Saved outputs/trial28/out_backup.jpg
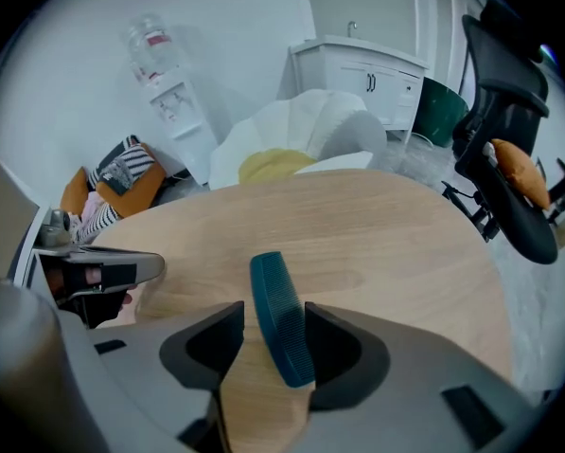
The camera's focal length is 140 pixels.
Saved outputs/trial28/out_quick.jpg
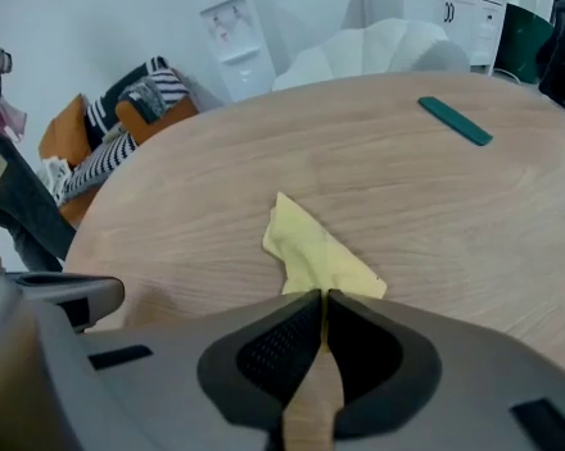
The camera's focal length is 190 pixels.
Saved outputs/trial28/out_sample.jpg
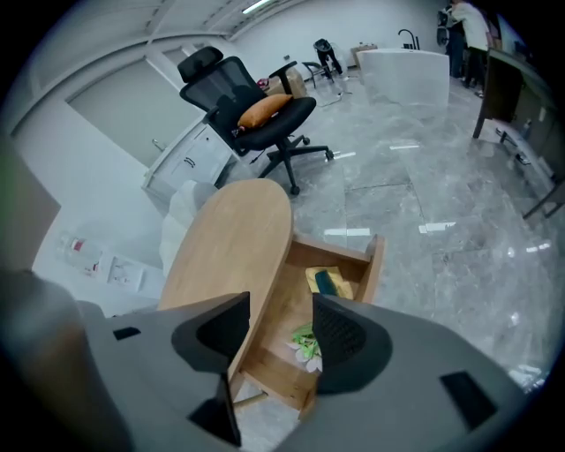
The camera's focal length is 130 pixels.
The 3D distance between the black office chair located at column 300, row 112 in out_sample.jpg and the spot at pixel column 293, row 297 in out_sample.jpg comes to 33.6 inches.
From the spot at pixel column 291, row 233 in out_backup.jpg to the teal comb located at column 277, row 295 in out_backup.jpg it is 2.5 inches.
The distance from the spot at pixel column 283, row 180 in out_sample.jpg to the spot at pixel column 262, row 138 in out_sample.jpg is 18.8 inches.
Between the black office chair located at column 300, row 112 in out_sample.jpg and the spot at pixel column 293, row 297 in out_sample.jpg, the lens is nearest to the spot at pixel column 293, row 297 in out_sample.jpg.
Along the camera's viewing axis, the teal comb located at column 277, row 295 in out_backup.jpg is 4.5 inches out.
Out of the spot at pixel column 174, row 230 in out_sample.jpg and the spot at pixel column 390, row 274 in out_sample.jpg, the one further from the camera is the spot at pixel column 174, row 230 in out_sample.jpg.
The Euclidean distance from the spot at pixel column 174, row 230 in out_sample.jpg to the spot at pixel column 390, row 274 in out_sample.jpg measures 61.6 inches.
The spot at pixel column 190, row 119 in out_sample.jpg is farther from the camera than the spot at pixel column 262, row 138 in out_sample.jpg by 38.2 inches.
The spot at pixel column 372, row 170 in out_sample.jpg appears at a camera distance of 27.6 inches.
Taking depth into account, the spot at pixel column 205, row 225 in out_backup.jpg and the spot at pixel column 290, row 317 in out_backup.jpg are 5.9 inches apart.
